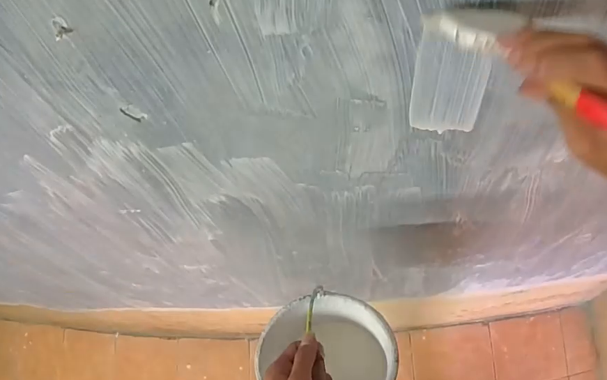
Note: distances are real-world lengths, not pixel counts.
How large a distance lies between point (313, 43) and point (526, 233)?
58.8 cm

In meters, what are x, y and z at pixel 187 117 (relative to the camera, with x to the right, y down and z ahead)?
(-0.119, -0.074, 0.424)

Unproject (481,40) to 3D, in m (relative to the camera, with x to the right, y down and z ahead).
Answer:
(0.113, -0.096, 0.246)

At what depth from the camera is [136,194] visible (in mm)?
565

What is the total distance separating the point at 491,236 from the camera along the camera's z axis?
28.63 inches

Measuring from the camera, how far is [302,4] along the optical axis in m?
0.304

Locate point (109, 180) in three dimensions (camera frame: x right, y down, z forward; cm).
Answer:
(-25.9, -1.2, 53.2)

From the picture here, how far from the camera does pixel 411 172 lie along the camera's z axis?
0.522 meters

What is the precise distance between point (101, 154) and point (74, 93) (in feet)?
0.372

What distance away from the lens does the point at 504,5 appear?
292 mm

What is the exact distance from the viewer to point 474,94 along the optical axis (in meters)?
0.390

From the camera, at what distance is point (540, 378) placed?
1.309m

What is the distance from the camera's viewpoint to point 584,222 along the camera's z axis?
2.301ft

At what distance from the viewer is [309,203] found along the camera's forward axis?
0.597 metres
